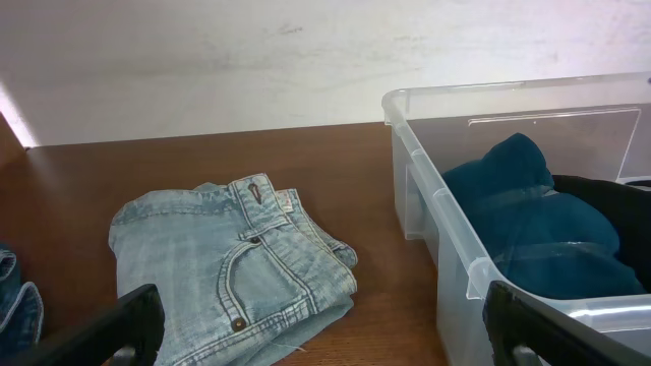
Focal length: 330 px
Query: How far ahead along the tool axis is the teal garment at pixel (550, 239) from the TCP?
Result: Roughly 13.5 centimeters.
Query: how far do I still have to push forward to be even with the container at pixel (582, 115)
Result: Roughly 28.3 centimeters.
Query: need to line the fingers up with the container, which way, left or right?
Result: Right.
Query: Quick one: is the teal garment at pixel (550, 239) leftward of the tool tip? True or false?
Result: False.
Query: How far should I advance the hand so its fingertips are level with the black garment at pixel (623, 202)?
Result: Roughly 18.1 centimeters.
Query: Should the TCP slide left or right to align with the black garment at pixel (623, 202)?
Result: Right.
